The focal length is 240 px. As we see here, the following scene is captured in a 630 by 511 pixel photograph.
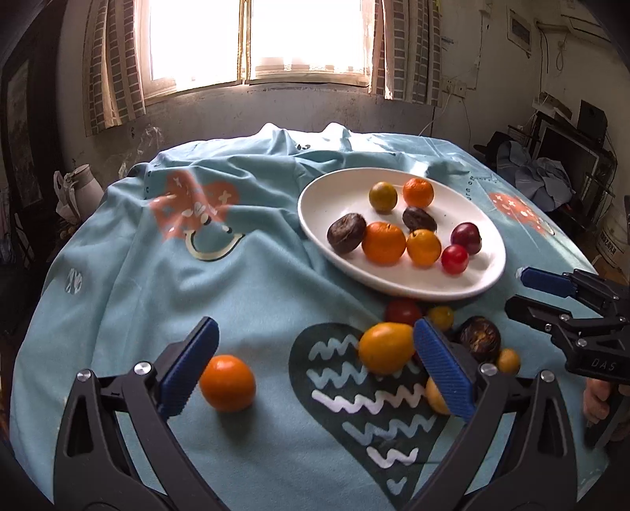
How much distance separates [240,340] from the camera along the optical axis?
0.17 metres

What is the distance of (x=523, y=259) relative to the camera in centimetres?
24.0

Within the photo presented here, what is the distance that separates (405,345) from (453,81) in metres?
1.34

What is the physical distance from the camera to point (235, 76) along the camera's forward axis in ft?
2.49

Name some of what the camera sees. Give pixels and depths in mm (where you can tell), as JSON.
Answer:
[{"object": "wrinkled blue cloth", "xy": [256, 275], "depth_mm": 223}, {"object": "yellow-orange fruit", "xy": [386, 348], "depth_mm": 145}, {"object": "lone orange", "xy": [227, 383], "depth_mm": 122}, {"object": "white jug", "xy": [85, 185]}, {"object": "red tomato", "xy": [403, 311], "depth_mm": 174}, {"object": "dark passion fruit", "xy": [480, 338], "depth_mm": 151}]

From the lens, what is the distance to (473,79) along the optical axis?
84.9 centimetres

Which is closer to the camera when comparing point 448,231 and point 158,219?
point 158,219

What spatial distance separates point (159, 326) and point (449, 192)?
1.320 feet

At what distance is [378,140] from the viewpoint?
1.816 feet

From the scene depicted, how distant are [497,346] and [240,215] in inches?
11.78

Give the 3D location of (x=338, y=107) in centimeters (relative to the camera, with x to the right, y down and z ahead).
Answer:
(10.6, -63.8, 95.0)

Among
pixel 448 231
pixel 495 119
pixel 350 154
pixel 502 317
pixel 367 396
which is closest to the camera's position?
pixel 367 396

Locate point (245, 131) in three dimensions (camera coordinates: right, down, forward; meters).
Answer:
(-0.313, -0.526, 0.956)

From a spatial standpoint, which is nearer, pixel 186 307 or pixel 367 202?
pixel 186 307

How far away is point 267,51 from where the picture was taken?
74.2 cm

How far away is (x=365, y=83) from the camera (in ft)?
2.88

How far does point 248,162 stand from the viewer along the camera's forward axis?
0.34 metres

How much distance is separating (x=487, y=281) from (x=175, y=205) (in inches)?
14.49
